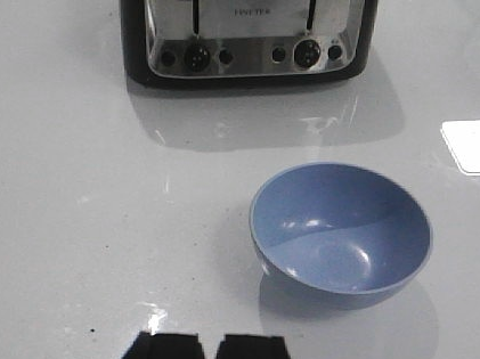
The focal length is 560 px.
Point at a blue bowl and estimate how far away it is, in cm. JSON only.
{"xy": [341, 236], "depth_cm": 47.2}
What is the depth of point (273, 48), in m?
0.58
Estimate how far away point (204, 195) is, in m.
0.51
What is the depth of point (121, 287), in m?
0.44
